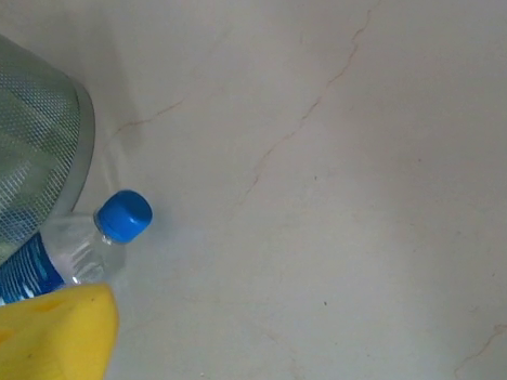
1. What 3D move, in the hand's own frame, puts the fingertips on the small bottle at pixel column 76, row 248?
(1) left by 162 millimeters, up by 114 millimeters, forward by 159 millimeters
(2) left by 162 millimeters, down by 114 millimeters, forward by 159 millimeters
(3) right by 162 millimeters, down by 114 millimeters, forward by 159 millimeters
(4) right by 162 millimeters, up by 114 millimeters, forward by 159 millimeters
(2) left by 162 millimeters, down by 114 millimeters, forward by 159 millimeters
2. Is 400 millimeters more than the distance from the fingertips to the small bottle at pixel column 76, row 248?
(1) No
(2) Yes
(2) Yes
